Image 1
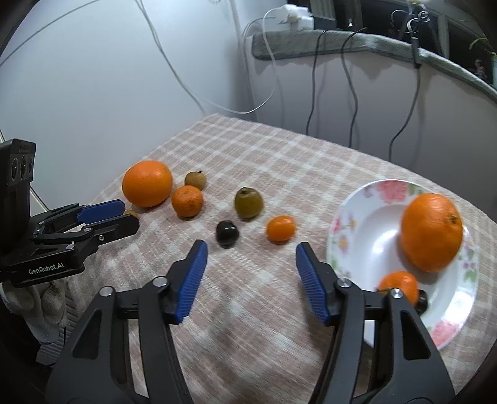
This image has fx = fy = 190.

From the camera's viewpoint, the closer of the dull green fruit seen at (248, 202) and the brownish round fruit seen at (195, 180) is the dull green fruit.
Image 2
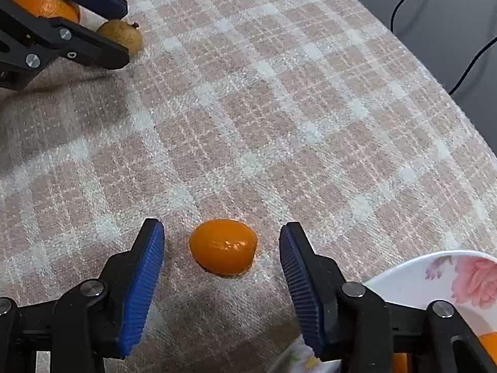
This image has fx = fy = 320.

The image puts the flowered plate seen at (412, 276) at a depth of 10.4 centimeters.
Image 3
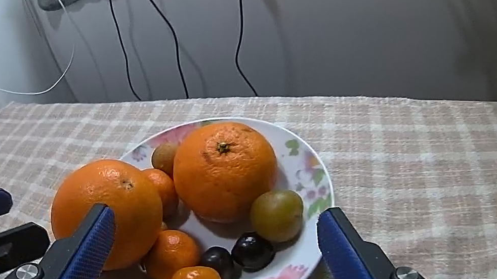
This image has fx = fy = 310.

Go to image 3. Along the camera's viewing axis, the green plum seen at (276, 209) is 17.6 centimeters out.
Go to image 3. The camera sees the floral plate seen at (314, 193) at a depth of 19.6 centimeters.
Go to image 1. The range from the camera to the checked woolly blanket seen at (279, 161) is 26.8 centimeters.
